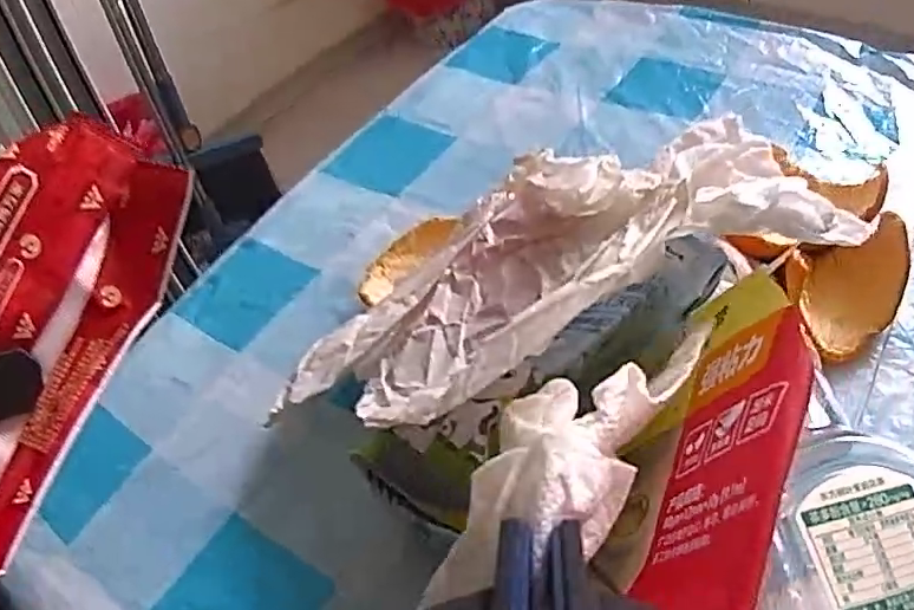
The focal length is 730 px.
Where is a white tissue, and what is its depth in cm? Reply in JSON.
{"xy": [565, 233], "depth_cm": 21.9}
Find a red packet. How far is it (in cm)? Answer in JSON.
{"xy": [53, 260], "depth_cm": 18.0}
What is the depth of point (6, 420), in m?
0.174
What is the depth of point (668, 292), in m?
0.206
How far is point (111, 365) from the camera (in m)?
0.188
